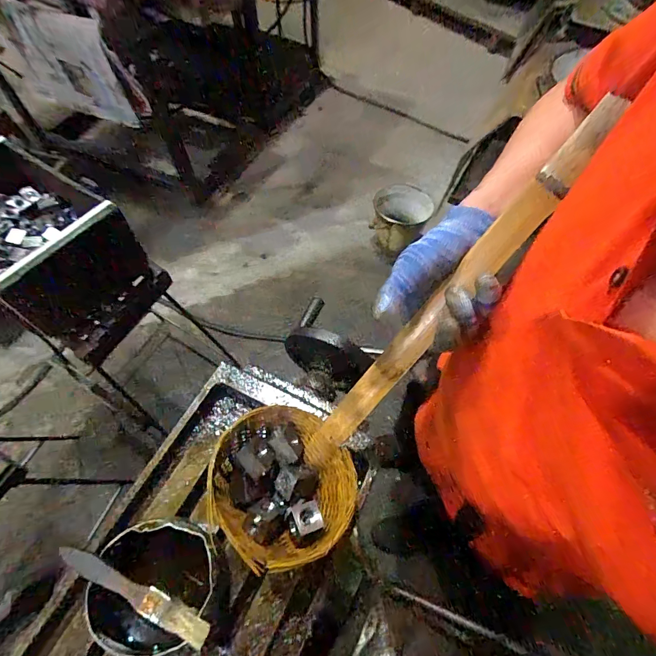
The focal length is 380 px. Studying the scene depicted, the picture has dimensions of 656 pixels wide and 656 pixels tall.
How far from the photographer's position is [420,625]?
1.237 feet

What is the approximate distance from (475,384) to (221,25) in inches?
16.03

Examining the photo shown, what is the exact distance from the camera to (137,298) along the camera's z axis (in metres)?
0.827

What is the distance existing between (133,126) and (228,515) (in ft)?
3.152

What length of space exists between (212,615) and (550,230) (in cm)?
44.9

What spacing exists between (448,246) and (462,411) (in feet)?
0.500

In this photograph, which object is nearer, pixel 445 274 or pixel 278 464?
pixel 445 274

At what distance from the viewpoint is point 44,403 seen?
132.1 cm

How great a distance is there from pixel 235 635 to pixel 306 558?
0.376 feet

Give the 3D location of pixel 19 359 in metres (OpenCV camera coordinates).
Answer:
(-1.189, 0.124, 1.454)

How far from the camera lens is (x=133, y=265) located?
773mm

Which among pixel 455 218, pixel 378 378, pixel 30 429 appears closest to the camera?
pixel 455 218

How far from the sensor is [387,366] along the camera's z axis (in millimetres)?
354

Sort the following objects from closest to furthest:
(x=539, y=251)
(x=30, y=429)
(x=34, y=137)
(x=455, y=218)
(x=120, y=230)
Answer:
(x=539, y=251)
(x=455, y=218)
(x=120, y=230)
(x=34, y=137)
(x=30, y=429)

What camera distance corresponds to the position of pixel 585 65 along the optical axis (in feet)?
1.050

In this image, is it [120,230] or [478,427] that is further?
[120,230]

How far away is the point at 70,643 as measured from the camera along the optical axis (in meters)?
0.351

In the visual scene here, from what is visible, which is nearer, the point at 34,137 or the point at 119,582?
the point at 119,582

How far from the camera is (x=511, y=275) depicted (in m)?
0.302

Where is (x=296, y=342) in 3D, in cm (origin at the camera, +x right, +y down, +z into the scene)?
(-10.2, 4.9, 124.1)

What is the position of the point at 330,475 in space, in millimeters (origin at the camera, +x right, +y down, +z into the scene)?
(3, 150, 379)

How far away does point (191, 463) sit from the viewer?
0.434 metres

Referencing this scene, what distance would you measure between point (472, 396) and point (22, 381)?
1.738m
